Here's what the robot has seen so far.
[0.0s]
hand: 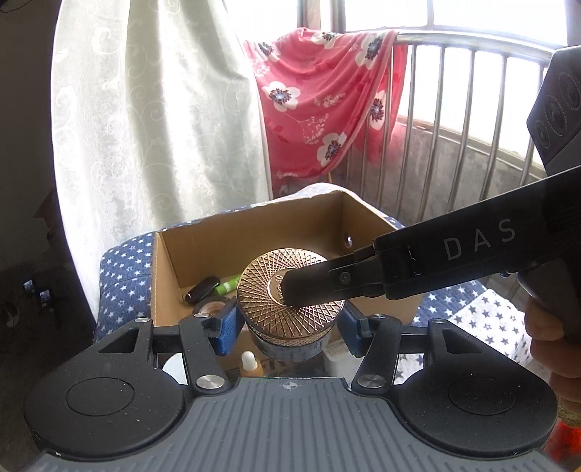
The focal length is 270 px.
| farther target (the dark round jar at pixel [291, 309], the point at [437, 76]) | point at [437, 76] |
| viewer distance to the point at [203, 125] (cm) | 99.2 |
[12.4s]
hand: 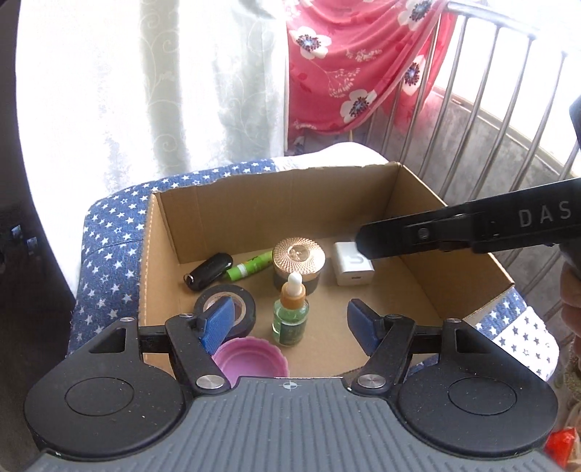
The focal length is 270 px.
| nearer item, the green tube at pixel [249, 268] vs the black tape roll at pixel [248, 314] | black tape roll |
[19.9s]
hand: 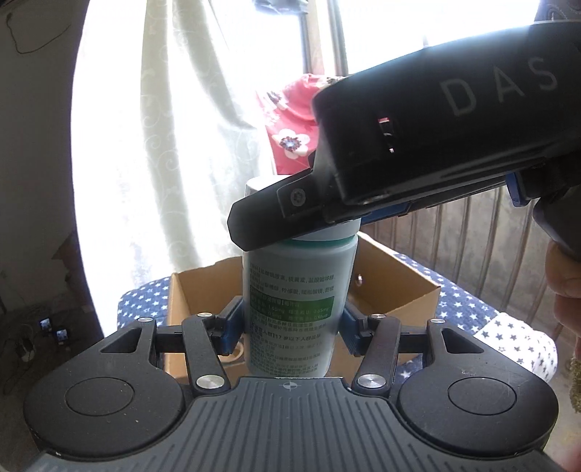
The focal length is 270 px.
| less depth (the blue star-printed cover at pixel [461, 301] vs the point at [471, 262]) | blue star-printed cover at pixel [461, 301] |
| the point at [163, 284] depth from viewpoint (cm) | 55.8 |
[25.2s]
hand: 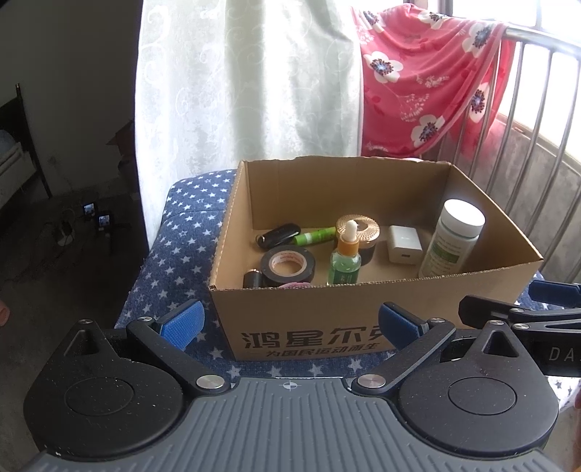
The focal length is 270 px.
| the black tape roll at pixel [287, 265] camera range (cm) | 32.7 |
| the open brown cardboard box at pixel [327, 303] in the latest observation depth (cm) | 17.9 |
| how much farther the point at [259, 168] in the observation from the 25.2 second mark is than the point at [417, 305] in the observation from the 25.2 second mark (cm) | 14.7 |
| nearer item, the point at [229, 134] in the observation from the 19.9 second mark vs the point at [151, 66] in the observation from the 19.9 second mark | point at [151, 66] in the observation from the 19.9 second mark |
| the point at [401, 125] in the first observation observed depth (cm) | 114.8 |
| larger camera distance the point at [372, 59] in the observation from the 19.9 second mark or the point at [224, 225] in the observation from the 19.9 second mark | point at [372, 59] in the observation from the 19.9 second mark |
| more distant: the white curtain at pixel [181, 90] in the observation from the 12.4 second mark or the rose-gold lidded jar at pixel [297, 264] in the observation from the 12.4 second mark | white curtain |
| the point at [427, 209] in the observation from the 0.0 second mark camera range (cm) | 116.2 |
